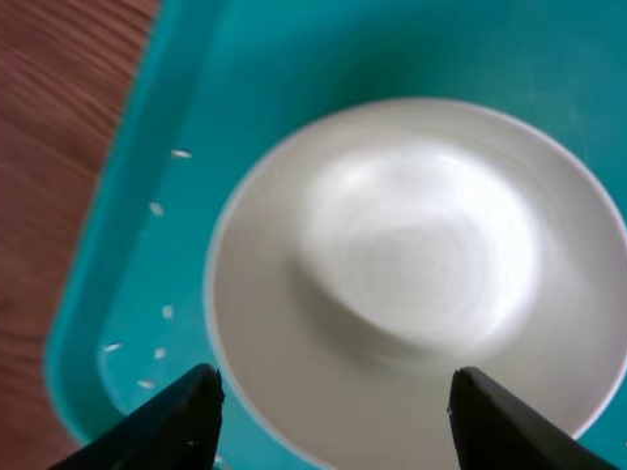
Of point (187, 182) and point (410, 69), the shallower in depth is point (410, 69).
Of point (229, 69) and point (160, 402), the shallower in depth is point (160, 402).
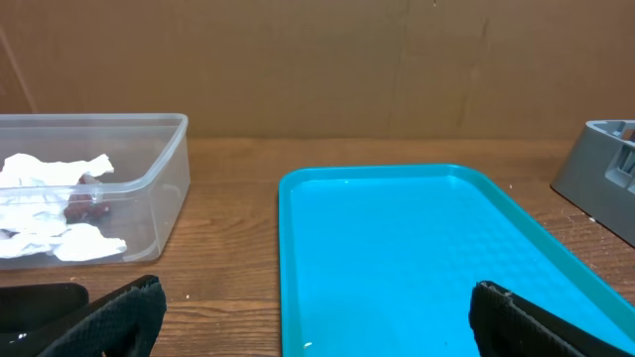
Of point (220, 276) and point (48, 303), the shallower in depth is point (48, 303).
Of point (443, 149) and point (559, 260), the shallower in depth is point (559, 260).
